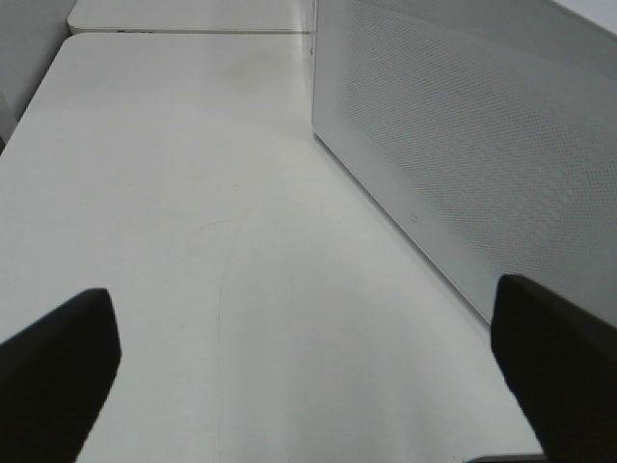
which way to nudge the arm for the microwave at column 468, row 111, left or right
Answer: Right.
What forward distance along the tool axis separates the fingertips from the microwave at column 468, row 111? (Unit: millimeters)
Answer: Approximately 222 mm.
